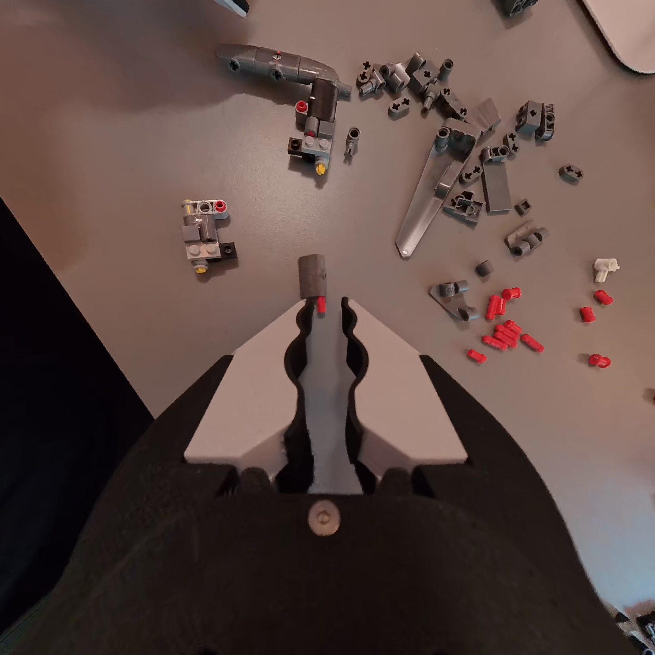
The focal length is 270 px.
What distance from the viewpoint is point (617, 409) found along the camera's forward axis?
0.18 m

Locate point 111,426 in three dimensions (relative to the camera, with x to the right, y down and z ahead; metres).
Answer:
(-0.198, 0.090, 0.252)

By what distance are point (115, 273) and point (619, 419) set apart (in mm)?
323

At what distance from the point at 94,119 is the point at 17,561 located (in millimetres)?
316

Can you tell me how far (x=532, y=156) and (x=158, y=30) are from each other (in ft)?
0.80

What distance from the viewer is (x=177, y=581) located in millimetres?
42

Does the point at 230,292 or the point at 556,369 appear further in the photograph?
the point at 556,369

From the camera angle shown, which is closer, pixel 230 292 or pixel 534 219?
pixel 230 292

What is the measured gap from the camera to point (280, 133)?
0.17 m

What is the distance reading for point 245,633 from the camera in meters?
0.04

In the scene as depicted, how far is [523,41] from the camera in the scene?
18.8 centimetres

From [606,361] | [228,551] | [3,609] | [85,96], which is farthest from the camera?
[3,609]

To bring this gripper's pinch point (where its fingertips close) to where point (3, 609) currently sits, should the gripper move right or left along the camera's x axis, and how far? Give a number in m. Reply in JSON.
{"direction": "left", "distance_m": 0.252}

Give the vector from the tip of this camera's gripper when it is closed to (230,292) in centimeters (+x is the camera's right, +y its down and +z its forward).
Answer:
(-5.6, -0.5, 0.4)

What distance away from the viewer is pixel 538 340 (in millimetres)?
178

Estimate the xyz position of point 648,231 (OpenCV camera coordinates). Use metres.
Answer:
(0.225, -0.068, 0.193)

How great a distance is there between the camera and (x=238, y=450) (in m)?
0.06

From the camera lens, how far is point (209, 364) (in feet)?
0.50

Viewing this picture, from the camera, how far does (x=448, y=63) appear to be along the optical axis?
174 millimetres

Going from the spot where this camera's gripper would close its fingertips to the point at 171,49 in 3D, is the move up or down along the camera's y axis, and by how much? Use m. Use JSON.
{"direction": "up", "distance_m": 0.146}

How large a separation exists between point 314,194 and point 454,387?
13.6 cm

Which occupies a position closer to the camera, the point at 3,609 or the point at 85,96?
the point at 85,96

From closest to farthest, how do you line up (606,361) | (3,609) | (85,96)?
(85,96)
(606,361)
(3,609)

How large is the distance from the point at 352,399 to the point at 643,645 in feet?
0.89

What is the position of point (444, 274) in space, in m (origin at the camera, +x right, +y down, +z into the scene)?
(0.073, -0.033, 0.173)

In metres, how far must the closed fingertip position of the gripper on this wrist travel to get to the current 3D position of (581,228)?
0.18

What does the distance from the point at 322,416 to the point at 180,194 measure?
5.91 inches
